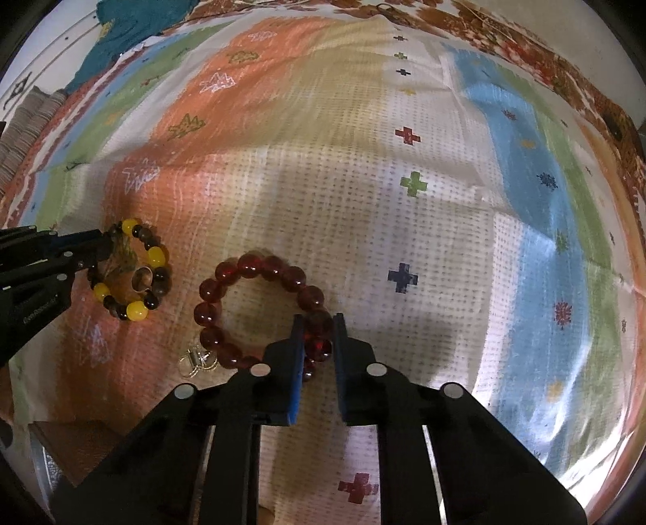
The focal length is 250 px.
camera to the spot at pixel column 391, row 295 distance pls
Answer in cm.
12.3 cm
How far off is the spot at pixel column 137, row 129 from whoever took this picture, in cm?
17.2 cm
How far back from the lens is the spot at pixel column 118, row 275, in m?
0.129 m
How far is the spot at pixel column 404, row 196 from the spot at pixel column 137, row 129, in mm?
259 mm
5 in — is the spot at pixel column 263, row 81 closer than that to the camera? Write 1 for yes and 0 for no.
0
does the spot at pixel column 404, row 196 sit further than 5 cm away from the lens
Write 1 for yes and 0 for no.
1
